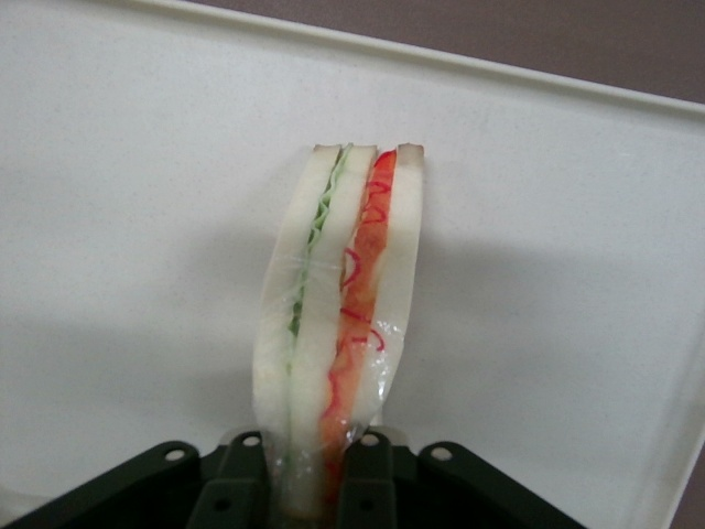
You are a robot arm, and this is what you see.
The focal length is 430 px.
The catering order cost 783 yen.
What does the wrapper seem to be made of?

It seems to be made of clear plastic.

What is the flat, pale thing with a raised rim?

A white tray.

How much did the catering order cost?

It cost 783 yen.

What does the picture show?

A black gripper is holding a clear-wrapped sandwich with green and orange-red fillings over a white tray.

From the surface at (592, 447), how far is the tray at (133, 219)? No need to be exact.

about 0.26 meters

